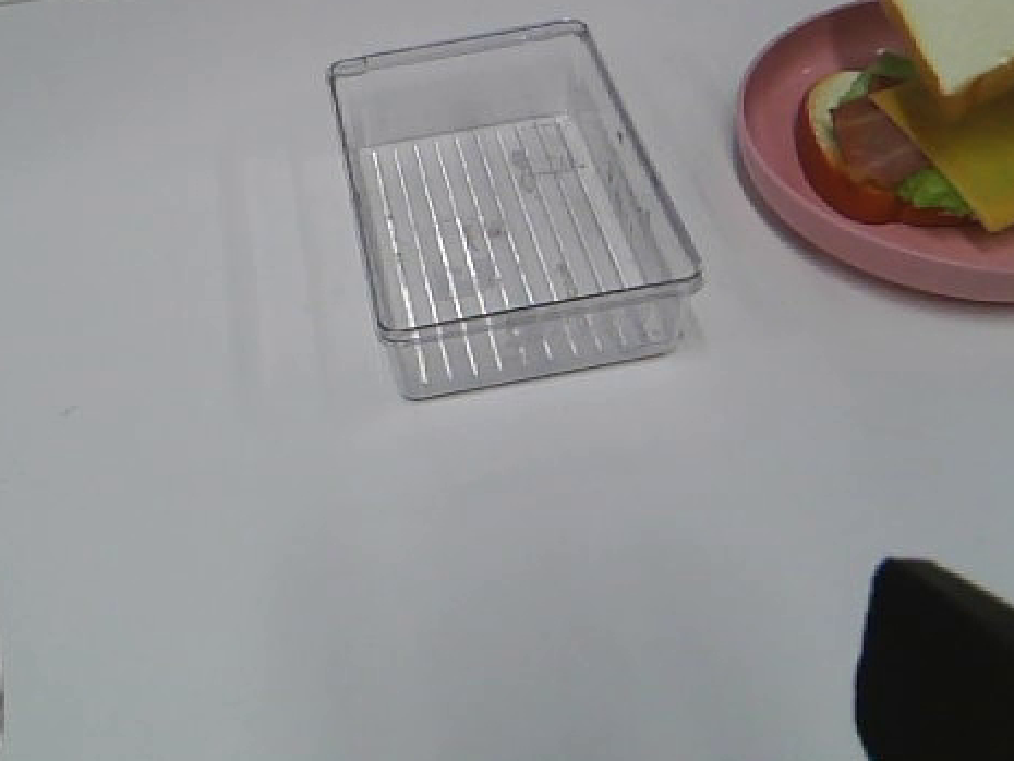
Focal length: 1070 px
For the sandwich to be centred across the width of the image, it must move to the left.
camera-frame move from the sandwich at (991, 123) to the bacon at (879, 153): 5 cm to the left, 1 cm down and 0 cm forward
